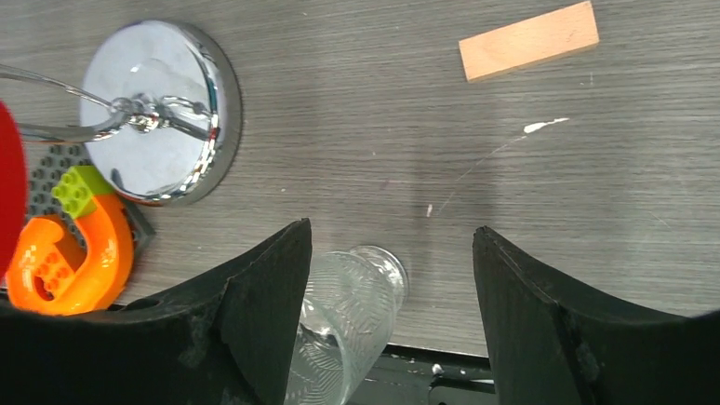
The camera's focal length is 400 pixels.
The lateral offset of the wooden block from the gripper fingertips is 9.3 cm right.
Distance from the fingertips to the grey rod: 26.6 cm.
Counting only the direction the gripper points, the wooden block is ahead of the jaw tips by 12.8 cm.
